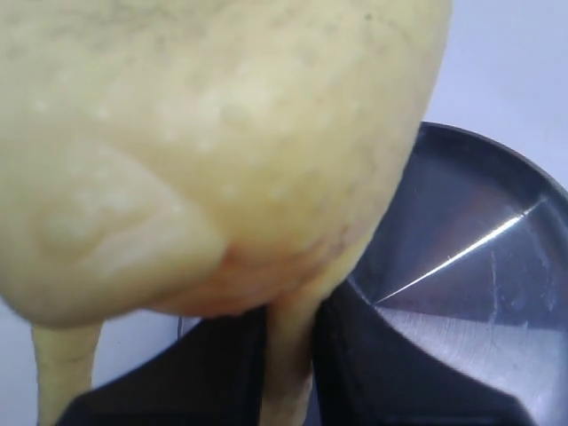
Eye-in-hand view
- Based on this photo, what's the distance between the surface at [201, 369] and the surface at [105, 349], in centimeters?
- Straight line: 30.7 centimeters.
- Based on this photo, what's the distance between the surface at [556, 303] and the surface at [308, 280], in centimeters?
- Straight line: 21.6 centimeters.
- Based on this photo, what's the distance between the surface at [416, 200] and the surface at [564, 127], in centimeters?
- Straight line: 10.5 centimeters.
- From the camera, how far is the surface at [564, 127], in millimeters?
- I'd estimate 290 millimeters.
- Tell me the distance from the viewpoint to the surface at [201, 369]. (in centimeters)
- It's 6.6 centimeters away.
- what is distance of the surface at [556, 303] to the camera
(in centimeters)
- It's about 24.4 centimeters away.
